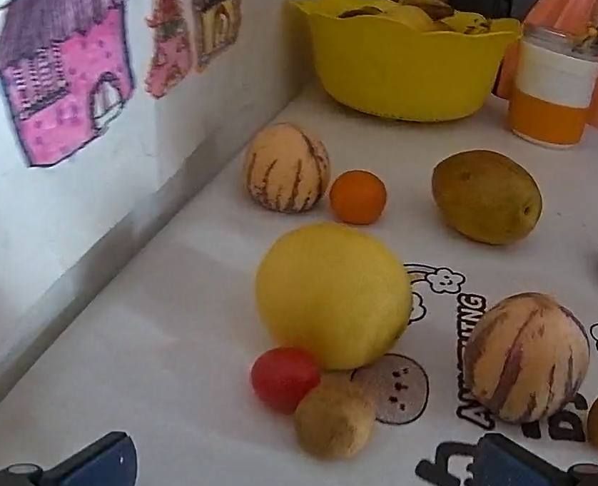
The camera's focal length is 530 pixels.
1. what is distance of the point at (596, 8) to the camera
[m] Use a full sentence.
From the lens, the point at (596, 8) is about 0.673 metres away.
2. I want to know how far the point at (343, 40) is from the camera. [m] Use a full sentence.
Along the camera's viewing axis, the point at (343, 40) is 0.414 metres out.
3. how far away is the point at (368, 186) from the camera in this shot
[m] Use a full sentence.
Measured from the camera, the point at (368, 186) is 0.302 metres away.
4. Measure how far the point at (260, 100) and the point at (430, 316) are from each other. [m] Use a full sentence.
distance from the point at (260, 100) to the point at (430, 316) is roughly 0.253 metres
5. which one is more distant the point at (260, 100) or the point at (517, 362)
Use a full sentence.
From the camera's viewpoint, the farther of the point at (260, 100) and the point at (517, 362) is the point at (260, 100).
